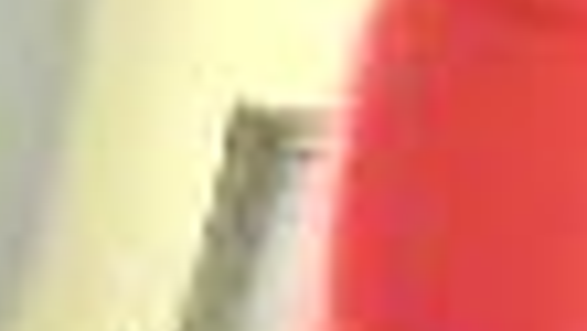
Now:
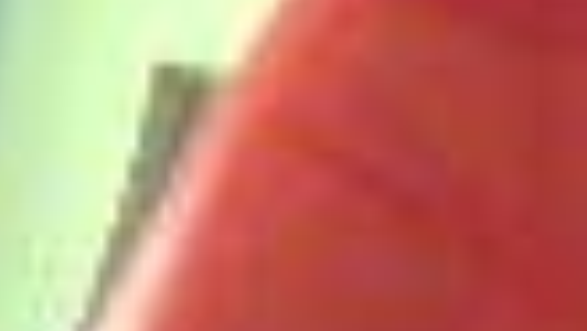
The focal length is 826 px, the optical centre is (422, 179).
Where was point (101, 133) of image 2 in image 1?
[187, 144]
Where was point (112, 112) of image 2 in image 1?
[197, 126]
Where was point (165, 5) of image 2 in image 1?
[239, 42]
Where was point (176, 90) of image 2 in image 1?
[255, 129]
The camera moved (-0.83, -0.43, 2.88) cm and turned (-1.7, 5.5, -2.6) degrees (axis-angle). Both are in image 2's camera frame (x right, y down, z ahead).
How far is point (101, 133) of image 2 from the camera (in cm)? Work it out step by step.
In image 1: (187, 144)
Lens distortion: too large to triangulate
Depth ≈ 352.3 cm
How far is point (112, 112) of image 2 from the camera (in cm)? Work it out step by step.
In image 1: (197, 126)
Lens distortion: too large to triangulate
Depth ≈ 350.5 cm
